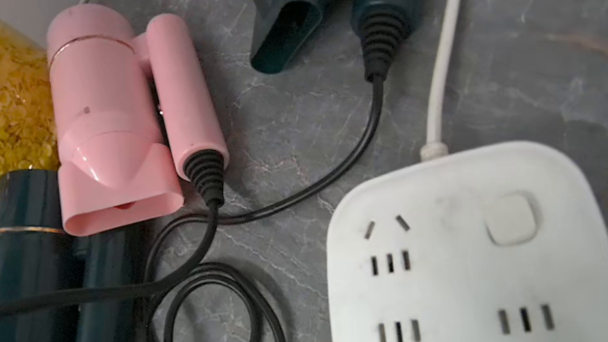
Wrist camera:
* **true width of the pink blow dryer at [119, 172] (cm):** 9.9
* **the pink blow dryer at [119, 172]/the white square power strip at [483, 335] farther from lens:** pink blow dryer
